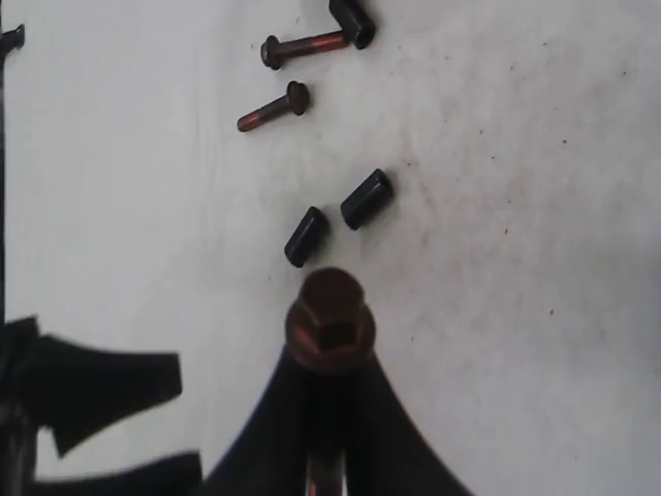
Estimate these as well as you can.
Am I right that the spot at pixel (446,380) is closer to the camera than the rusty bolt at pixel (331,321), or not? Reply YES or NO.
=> NO.
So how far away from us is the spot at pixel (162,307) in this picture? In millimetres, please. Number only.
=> 435
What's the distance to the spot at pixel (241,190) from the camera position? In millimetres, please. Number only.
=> 377
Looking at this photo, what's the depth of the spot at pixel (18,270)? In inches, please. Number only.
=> 21.8
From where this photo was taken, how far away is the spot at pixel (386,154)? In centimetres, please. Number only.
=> 29.9
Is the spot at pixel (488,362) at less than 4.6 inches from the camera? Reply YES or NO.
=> NO.
